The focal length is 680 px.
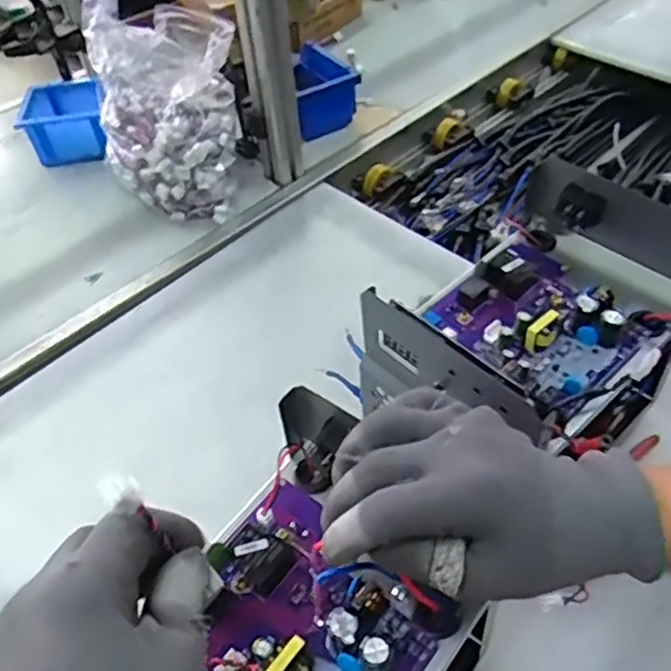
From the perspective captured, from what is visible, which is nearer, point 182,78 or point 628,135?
point 182,78

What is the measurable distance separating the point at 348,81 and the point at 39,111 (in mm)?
428

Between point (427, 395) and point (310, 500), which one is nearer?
point (427, 395)

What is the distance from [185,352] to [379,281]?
222 mm

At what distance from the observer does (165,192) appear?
0.771 m

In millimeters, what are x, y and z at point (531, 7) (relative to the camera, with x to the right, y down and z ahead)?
(386, -646, 1339)

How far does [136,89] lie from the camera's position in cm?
76.3

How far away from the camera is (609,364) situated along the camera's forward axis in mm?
458

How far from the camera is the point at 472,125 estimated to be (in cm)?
96.5

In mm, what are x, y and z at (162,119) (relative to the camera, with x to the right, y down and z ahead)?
(-190, -236, 738)

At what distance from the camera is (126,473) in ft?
2.033

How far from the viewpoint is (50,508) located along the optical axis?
1.922 ft

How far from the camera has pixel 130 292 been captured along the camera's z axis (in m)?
0.738

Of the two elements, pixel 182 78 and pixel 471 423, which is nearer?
pixel 471 423

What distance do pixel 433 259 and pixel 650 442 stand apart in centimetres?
28.9

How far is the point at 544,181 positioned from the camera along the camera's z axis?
21.21 inches

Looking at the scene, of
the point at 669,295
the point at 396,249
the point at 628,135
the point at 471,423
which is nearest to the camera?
the point at 471,423

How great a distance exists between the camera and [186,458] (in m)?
0.632

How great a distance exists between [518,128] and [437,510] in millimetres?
755

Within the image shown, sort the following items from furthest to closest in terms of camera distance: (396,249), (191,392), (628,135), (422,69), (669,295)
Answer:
(422,69)
(628,135)
(396,249)
(191,392)
(669,295)

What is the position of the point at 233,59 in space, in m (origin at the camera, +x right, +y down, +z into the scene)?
(-0.120, -0.325, 0.794)

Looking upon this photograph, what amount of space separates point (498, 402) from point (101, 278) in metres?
0.519

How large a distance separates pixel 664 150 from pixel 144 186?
715 mm
